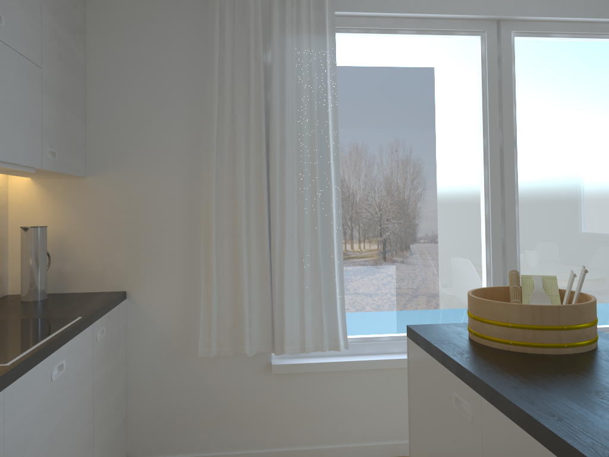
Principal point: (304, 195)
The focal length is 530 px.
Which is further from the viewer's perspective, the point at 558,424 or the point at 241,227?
the point at 241,227

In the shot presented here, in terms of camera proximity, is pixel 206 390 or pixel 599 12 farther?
pixel 599 12

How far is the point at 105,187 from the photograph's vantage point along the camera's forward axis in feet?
9.10

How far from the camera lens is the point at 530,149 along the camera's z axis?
10.3 ft

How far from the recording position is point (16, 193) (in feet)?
8.94

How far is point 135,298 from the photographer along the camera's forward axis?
109 inches

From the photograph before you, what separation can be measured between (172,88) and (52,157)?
29.9 inches

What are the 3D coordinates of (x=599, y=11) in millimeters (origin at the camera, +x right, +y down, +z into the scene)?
(1737, -1082, 3103)

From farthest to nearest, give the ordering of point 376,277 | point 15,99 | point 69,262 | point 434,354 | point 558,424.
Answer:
point 376,277, point 69,262, point 15,99, point 434,354, point 558,424

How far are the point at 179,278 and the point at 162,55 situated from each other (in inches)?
47.0

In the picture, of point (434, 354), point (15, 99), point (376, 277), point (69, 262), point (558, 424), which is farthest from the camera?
point (376, 277)

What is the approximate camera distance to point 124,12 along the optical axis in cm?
281

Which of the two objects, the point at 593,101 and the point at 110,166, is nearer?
the point at 110,166

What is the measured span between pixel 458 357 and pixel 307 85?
5.78 ft

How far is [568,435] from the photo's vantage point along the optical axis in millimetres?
963

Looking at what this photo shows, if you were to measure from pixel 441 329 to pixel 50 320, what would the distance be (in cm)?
147

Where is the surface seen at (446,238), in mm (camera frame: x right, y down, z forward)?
(829, 254, 3062)

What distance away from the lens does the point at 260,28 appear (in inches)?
111

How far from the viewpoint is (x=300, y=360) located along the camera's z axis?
2.86 metres

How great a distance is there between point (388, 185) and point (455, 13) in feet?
3.44

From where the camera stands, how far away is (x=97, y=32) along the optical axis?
279 cm

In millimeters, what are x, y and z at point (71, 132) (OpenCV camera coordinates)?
(-1124, -303, 2534)

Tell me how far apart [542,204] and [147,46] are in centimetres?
243
